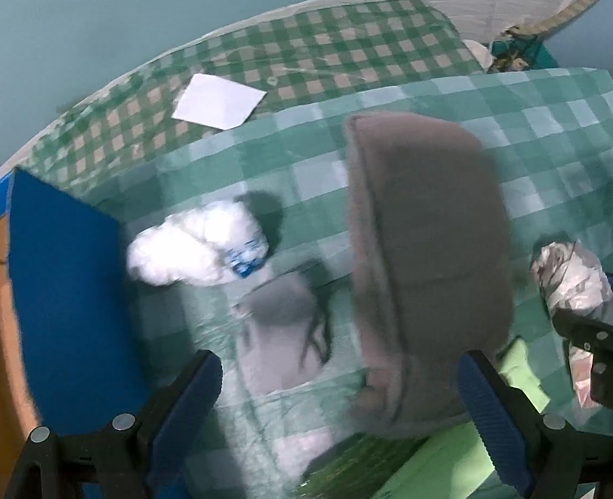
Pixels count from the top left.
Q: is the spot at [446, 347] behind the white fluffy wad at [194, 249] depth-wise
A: nope
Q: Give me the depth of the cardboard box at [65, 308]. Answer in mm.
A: approximately 151 mm
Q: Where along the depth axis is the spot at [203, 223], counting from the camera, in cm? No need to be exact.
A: approximately 18 cm
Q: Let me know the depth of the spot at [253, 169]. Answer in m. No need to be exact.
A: approximately 0.23 m
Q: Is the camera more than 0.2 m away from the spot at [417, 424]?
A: nope
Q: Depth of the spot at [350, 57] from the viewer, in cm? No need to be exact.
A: approximately 65 cm
